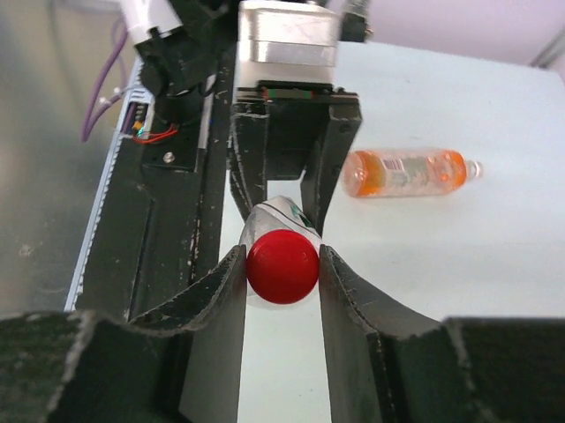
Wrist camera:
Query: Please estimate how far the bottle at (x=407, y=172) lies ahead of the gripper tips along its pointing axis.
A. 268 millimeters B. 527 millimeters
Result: A
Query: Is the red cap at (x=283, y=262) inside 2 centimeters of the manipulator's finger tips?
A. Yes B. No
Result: A
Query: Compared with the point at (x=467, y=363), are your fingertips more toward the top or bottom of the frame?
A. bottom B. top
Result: B
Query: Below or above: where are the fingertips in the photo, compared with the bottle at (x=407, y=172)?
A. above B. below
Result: B
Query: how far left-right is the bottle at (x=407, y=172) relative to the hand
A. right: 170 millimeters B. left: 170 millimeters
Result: A
